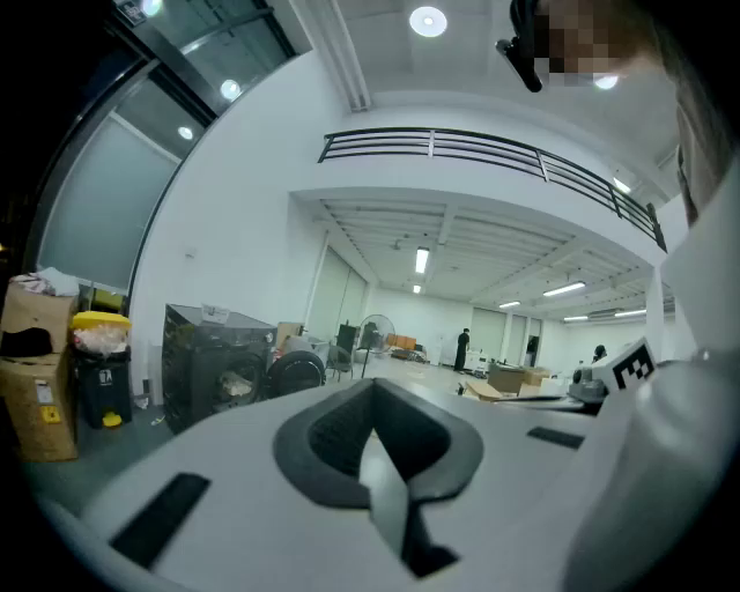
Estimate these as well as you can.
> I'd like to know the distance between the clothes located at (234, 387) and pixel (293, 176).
roughly 237.1 cm
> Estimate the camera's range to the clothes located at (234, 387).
I'd say 90.9 cm.
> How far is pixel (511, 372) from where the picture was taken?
About 335.1 cm from the camera.
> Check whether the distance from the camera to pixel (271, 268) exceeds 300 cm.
nope
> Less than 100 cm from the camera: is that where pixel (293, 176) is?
nope
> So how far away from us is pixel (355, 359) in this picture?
431.3 cm.
